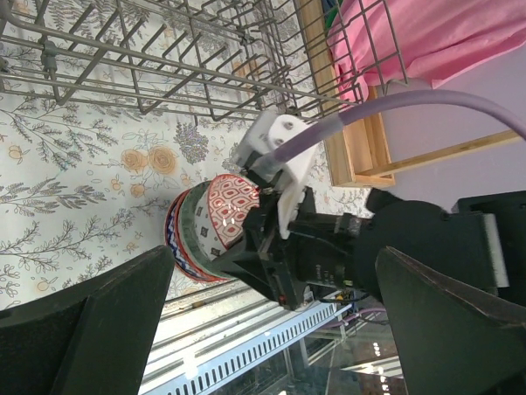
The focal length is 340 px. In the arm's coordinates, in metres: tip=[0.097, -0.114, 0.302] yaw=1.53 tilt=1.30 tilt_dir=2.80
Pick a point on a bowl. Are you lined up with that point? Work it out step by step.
Bowl: pixel (224, 206)
Going straight down, the gripper lands at: (64, 281)
Offset right in the picture ≈ 0.093 m
Offset up in the picture ≈ 0.073 m
Picture right, in the arm's axes = (cos(yaw), sin(yaw)) = (cos(1.53), sin(1.53)) = (0.041, 0.999)
Picture up, in the arm's axes = (-sin(yaw), cos(yaw)) = (-0.999, 0.041)
Move = offset right × picture right + offset up × picture up = 0.093 × (0.041, 0.999) + 0.073 × (-0.999, 0.041) = (-0.069, 0.096) m
Goal = tip + move = (0.097, -0.114) + (-0.069, 0.096) = (0.028, -0.018) m
Distance to move = √((-0.069)² + 0.096²) = 0.118 m
Lined up (within 0.02 m)? 0.118 ≥ 0.02, so no
